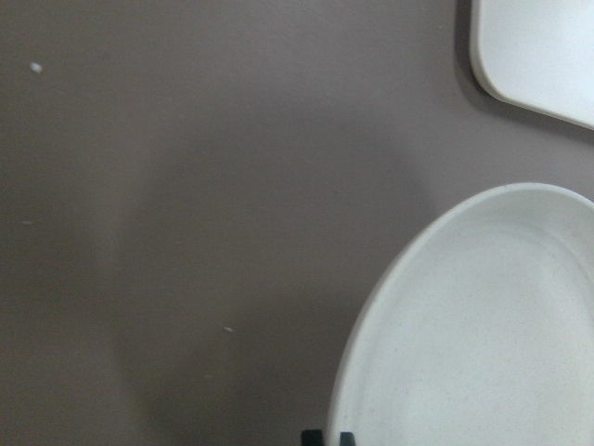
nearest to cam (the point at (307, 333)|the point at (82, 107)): The point at (82, 107).
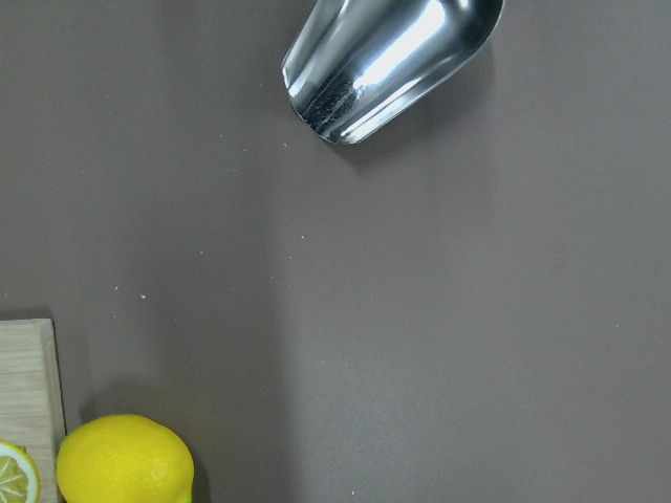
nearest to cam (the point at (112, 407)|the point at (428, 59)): The point at (428, 59).
